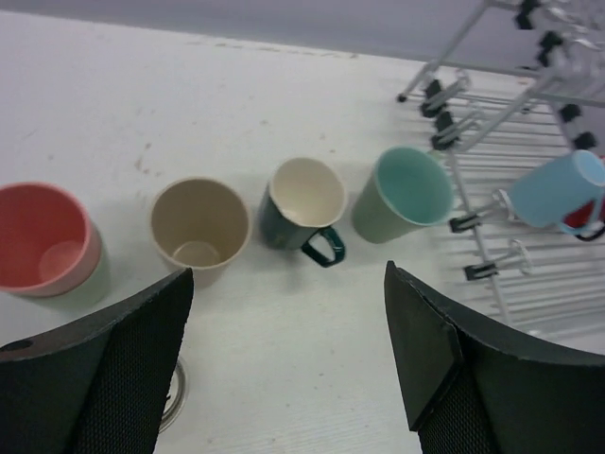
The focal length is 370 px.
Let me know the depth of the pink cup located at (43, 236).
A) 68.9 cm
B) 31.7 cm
B
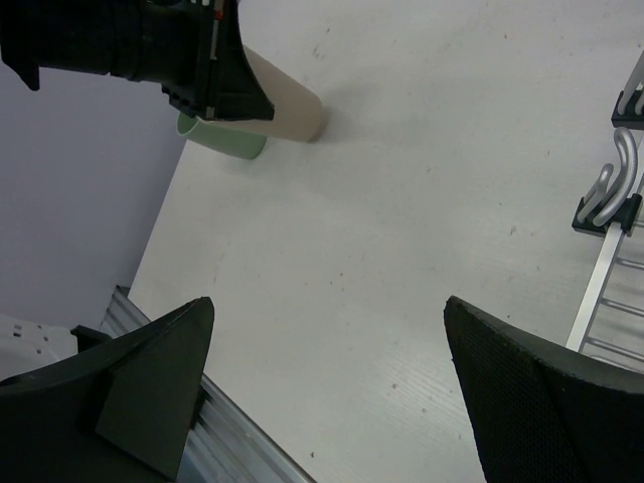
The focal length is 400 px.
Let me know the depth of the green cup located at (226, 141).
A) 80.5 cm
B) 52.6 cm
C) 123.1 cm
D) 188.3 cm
B
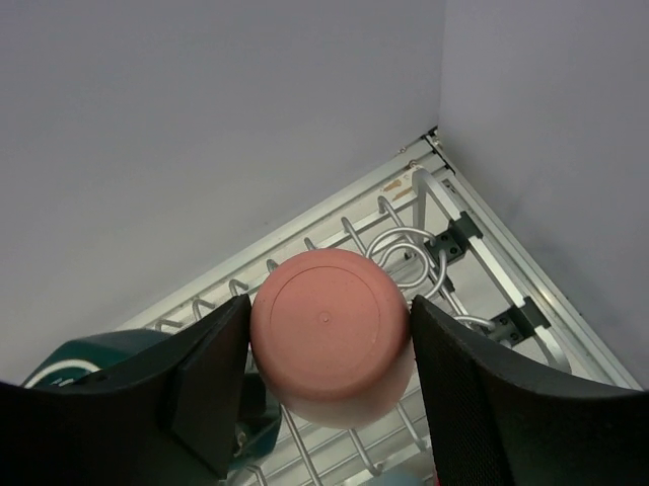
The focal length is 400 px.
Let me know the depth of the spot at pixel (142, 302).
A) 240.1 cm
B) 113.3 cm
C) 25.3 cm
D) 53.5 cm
D
